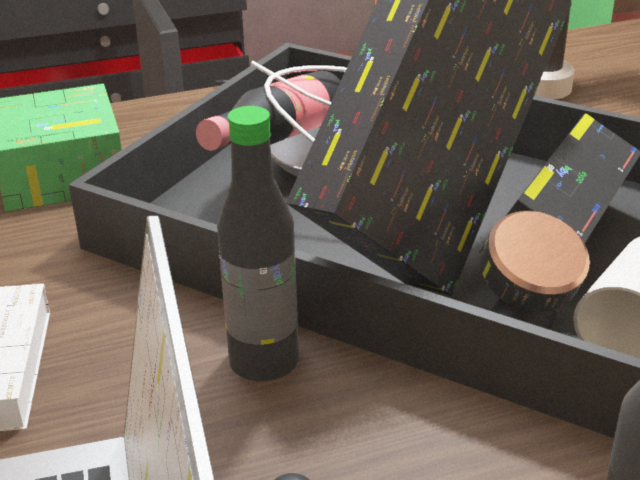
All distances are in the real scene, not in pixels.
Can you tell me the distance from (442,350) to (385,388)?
0.185ft

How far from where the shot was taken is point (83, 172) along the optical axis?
104.7cm

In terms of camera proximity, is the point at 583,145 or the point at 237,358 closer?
the point at 237,358

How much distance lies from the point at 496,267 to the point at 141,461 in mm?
324

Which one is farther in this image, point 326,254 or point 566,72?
point 566,72

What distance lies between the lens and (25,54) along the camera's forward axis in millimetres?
2517

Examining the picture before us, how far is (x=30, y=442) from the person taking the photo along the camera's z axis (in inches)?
29.91

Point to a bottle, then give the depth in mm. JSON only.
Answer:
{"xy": [286, 100], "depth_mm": 1006}

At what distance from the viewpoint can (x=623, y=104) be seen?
4.056ft

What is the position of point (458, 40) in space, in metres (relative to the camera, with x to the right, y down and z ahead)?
(0.117, -0.169, 0.828)

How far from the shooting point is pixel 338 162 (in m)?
0.781

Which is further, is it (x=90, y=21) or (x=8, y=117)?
(x=90, y=21)

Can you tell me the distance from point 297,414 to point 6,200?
1.459 feet

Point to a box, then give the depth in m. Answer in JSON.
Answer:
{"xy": [426, 130], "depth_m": 0.819}

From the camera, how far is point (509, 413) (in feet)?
2.552

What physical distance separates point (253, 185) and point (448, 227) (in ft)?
0.700

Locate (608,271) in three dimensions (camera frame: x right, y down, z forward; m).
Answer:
(0.242, 0.026, 0.820)

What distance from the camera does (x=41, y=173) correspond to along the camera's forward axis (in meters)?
1.033

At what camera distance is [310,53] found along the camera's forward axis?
120.5 cm
